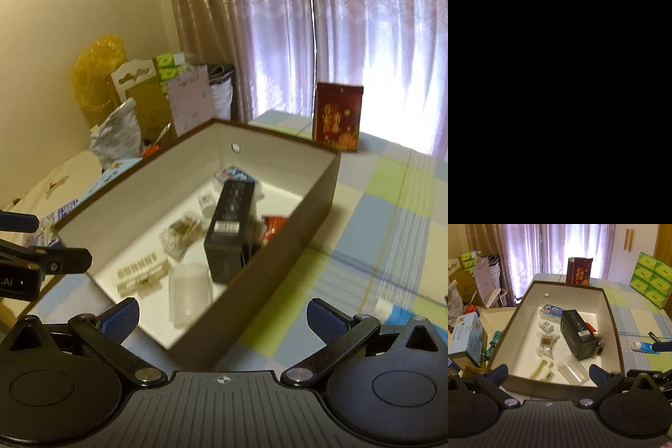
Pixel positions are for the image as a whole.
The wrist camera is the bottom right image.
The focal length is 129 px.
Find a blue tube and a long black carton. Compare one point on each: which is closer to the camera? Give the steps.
Blue tube: pixel (644, 346), depth ≈ 33.3 cm
Long black carton: pixel (577, 334), depth ≈ 29.0 cm
Depths: 29.0 < 33.3
Answer: long black carton
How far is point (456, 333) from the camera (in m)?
0.49
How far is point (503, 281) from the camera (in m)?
1.46
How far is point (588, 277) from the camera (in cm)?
54.9
